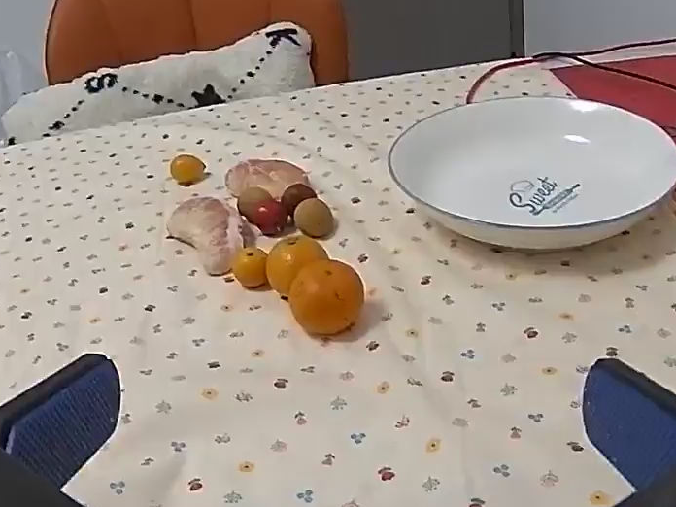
[request] distance from the white bowl at pixel <529, 172> to the small orange at pixel <329, 290>? Reply in plain English.
[reply] I get 0.218 m.
[request] need width of the small orange at pixel <329, 290>
Reply in plain English.
[reply] 0.041 m or so.
